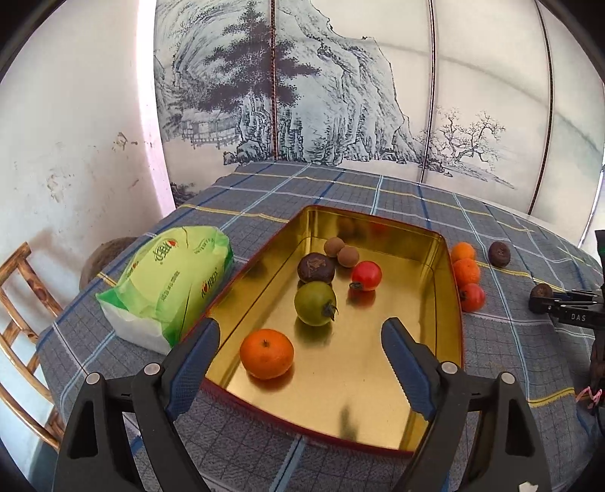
Question: Work out how far point <279, 377> is from the camera's viewpoint. Answer in m.
Answer: 0.159 meters

Question: What distance is point <249, 142> from the camera at in m?
Answer: 0.701 meters

Question: Camera-to-point <376, 117> range in m?
Answer: 0.583 meters

Question: Distance between point <450, 387> and point <346, 348> please
Answer in m.
Answer: 0.130 meters

Question: If I'm looking through this camera, how far away is point <450, 387> in m?
Answer: 0.055 meters

Question: How far back from the lens is point <344, 196> in m?
Answer: 0.441 meters

Question: How far does point <346, 348> lie from the point of view of this shot in m?
Answer: 0.180 meters

